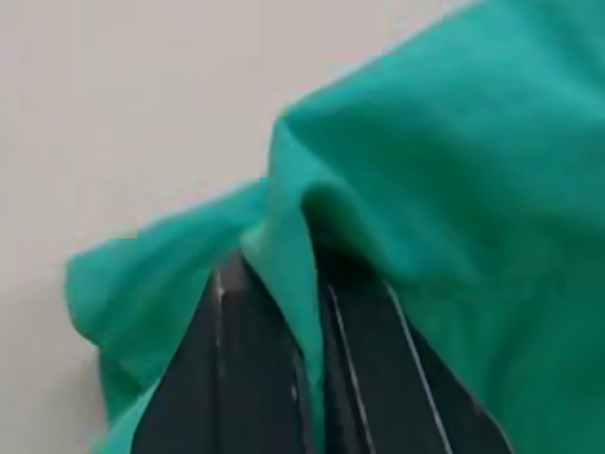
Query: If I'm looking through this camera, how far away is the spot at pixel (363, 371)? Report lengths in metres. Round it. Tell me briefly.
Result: The range from the camera to the spot at pixel (363, 371) is 0.07 metres.
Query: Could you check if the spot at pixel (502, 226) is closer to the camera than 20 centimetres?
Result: Yes.
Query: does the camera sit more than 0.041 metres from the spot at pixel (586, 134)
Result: Yes.
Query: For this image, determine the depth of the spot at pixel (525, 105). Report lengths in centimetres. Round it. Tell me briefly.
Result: From the lens, the spot at pixel (525, 105) is about 9 centimetres away.
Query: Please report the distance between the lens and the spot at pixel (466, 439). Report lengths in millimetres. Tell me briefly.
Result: The camera is separated from the spot at pixel (466, 439) by 66 millimetres.
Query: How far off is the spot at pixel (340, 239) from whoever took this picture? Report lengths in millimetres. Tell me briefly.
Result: Along the camera's viewing axis, the spot at pixel (340, 239) is 78 millimetres out.
